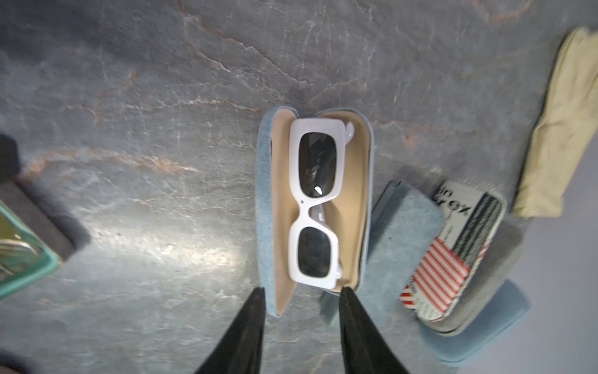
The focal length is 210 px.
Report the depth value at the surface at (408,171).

Its depth is about 10 in.

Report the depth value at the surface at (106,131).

Its depth is about 6 in.

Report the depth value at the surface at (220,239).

Its depth is about 8 in.

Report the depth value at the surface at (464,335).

Its depth is about 10 in.

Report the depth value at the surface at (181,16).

Its depth is about 6 in.

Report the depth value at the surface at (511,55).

Its depth is about 10 in.

